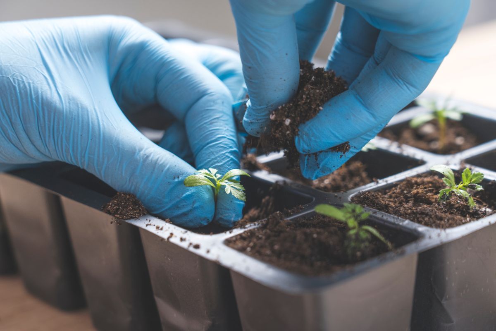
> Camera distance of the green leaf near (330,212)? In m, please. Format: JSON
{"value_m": 0.261}
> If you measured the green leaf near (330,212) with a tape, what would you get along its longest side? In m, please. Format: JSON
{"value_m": 0.011}
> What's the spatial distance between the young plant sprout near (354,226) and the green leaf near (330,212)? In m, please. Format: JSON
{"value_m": 0.010}
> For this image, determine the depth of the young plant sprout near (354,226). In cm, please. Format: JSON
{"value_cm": 26.4}
